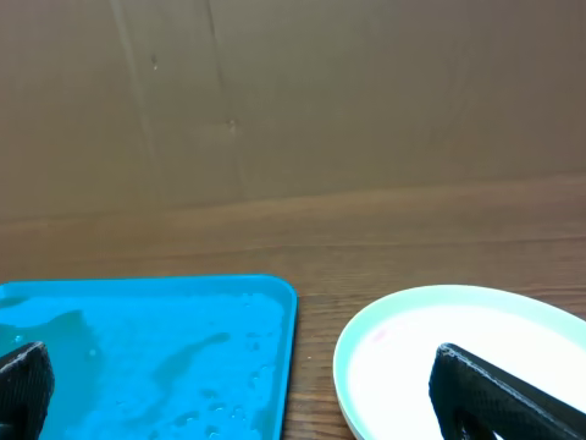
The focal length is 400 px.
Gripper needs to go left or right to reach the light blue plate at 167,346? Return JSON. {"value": "left"}
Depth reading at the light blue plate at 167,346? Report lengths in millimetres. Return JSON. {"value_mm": 370}
